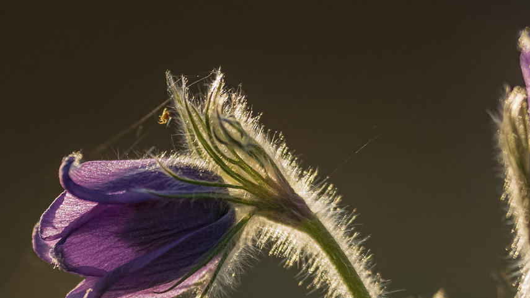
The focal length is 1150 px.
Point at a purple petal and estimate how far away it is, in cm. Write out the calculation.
Pixel: (136, 231)
Edges: (49, 251), (232, 213)
Apparent size = √((232 − 49)² + (251 − 213)²) = 187 px
Real size ≈ 3.6 cm
Distance from the camera = focal length × real size / apparent size = 1150 × 3.6 / 187 = 22.1 cm
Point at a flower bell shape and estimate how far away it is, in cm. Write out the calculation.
Pixel: (135, 232)
Edges: (35, 248), (235, 216)
Apparent size = √((235 − 35)² + (248 − 216)²) = 203 px
Real size ≈ 3.9 cm
Distance from the camera = focal length × real size / apparent size = 1150 × 3.9 / 203 = 22.1 cm
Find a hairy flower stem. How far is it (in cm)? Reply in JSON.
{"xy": [353, 284], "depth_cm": 21.6}
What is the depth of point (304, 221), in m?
0.23
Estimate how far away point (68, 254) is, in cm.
22.1
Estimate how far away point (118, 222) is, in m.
0.22
